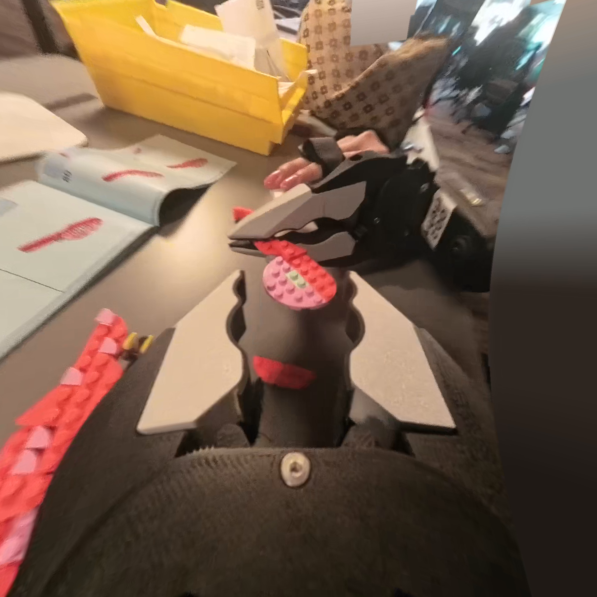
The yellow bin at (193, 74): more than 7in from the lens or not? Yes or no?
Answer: yes
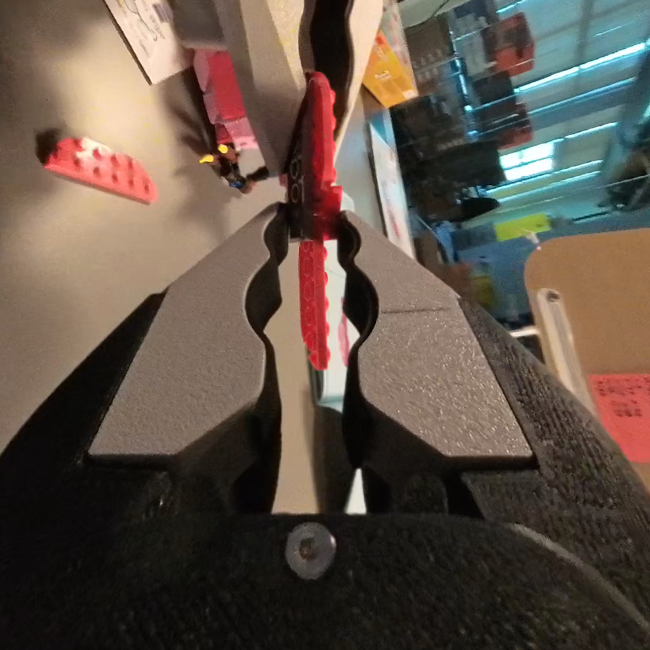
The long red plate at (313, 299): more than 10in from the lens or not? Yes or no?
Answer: no
